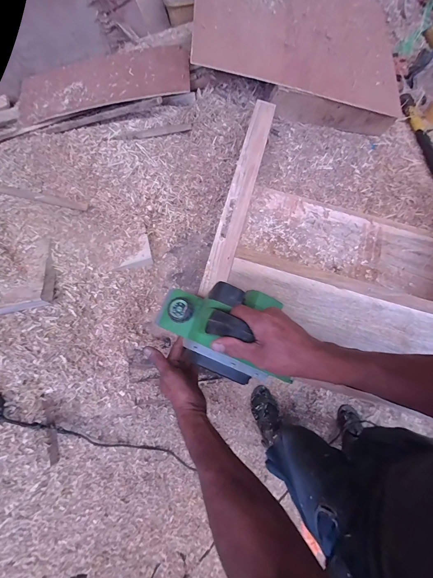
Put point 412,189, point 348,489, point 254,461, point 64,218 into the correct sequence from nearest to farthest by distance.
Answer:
point 348,489
point 64,218
point 412,189
point 254,461

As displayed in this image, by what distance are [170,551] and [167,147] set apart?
139.3 centimetres

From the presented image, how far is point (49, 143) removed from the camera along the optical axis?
25.72 inches

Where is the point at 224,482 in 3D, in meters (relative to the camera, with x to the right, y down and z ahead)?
(0.010, 0.243, 0.339)

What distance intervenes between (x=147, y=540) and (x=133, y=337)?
2.804 feet

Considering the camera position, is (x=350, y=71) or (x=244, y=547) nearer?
(x=244, y=547)

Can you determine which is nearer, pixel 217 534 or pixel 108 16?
pixel 217 534

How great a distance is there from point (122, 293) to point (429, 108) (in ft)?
3.479

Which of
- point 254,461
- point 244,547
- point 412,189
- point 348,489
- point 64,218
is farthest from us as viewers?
point 254,461

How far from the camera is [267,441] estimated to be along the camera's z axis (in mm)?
1201

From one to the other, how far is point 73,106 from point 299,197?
599 millimetres

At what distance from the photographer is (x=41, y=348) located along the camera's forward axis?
0.580m

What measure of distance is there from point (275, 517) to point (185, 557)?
3.604ft

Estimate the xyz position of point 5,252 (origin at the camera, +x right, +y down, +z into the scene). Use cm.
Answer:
(-45.7, -7.9, 58.0)

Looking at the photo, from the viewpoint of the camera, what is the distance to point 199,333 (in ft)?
1.407

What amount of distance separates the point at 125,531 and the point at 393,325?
1046 millimetres

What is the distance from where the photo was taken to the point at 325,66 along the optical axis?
652 mm

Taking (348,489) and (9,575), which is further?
(9,575)

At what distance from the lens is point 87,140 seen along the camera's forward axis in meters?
0.644

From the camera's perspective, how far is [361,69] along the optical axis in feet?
2.285

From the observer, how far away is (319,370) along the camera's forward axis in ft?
1.108

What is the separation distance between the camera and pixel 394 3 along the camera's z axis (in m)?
0.793

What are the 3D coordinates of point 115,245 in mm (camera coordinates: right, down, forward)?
(-234, -100, 625)
